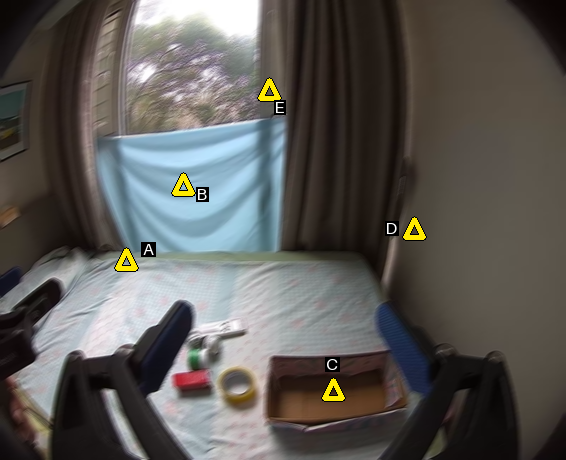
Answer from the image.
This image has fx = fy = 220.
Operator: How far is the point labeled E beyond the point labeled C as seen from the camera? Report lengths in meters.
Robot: 0.425 m.
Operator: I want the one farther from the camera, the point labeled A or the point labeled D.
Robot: The point labeled A.
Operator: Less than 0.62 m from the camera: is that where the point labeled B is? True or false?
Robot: False.
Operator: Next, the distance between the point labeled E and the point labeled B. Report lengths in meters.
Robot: 0.685 m.
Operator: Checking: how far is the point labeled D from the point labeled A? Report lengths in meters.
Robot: 1.416 m.
